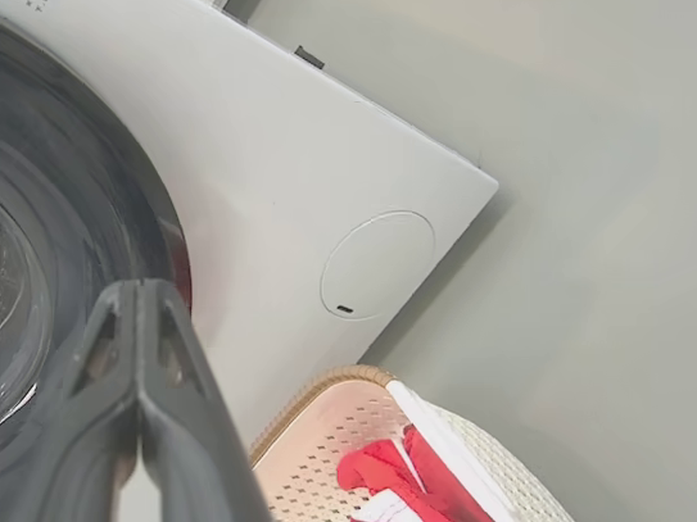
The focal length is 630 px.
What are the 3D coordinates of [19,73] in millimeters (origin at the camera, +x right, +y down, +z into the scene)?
(-186, -110, 334)

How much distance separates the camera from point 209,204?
1.512ft

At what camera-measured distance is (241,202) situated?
0.474m

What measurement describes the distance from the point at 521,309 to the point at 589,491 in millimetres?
150

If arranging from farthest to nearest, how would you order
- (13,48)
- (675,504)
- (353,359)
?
1. (353,359)
2. (675,504)
3. (13,48)

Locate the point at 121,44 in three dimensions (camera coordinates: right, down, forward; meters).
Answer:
(-0.138, -0.136, 0.376)

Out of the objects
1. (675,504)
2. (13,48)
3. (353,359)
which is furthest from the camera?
(353,359)

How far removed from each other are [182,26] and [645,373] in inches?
15.23

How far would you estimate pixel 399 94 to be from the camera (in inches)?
30.95

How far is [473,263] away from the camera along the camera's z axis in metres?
0.625

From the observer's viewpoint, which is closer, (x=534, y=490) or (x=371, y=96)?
(x=534, y=490)

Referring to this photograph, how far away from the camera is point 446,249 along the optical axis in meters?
0.603

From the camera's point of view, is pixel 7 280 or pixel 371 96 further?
pixel 371 96

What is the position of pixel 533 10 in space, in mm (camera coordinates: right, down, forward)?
(170, -240, 682)

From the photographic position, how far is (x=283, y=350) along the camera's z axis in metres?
0.572

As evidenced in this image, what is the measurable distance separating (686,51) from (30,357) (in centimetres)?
55.4

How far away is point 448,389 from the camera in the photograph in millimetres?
594

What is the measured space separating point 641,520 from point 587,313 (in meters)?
0.148

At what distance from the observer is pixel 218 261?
490mm

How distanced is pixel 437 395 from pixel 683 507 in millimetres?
201

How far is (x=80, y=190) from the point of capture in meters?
0.385

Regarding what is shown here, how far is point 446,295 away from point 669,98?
0.226 meters

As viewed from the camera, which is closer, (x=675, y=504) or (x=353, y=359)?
(x=675, y=504)
